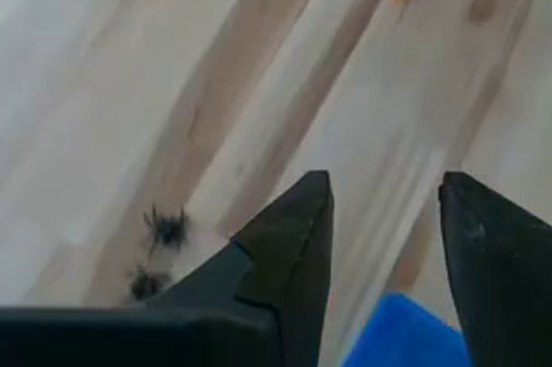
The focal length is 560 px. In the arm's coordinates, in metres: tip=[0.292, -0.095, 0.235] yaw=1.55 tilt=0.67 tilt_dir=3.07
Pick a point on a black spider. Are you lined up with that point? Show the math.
Black spider: at (168, 227)
Going straight down, the gripper lands at: (345, 258)
Offset right in the image ≈ -0.109 m
Offset up in the image ≈ 0.019 m
Image right, in the arm's axes = (cos(yaw), sin(yaw)) = (cos(1.55), sin(1.55)) = (0.021, 1.000)
Image up, in the arm's axes = (-sin(yaw), cos(yaw)) = (-1.000, 0.021)
Move = offset right × image right + offset up × image up = -0.109 × (0.021, 1.000) + 0.019 × (-1.000, 0.021) = (-0.021, -0.109) m
Target = tip + move = (0.292, -0.095) + (-0.021, -0.109) = (0.271, -0.204) m
Length of the move = √((-0.021)² + (-0.109)²) = 0.111 m
Lined up (within 0.02 m)? 0.111 ≥ 0.02, so no
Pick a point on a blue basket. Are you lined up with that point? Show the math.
Blue basket: at (408, 364)
Going straight down, the gripper lands at: (345, 258)
Offset right in the image ≈ 0.037 m
Offset up in the image ≈ -0.060 m
Image right, in the arm's axes = (cos(yaw), sin(yaw)) = (cos(1.55), sin(1.55)) = (0.021, 1.000)
Image up, in the arm's axes = (-sin(yaw), cos(yaw)) = (-1.000, 0.021)
Move = offset right × image right + offset up × image up = 0.037 × (0.021, 1.000) + (-0.060) × (-1.000, 0.021) = (0.061, 0.036) m
Target = tip + move = (0.292, -0.095) + (0.061, 0.036) = (0.353, -0.059) m
Length of the move = √(0.061² + 0.036²) = 0.071 m
Lined up (within 0.02 m)? 0.071 ≥ 0.02, so no
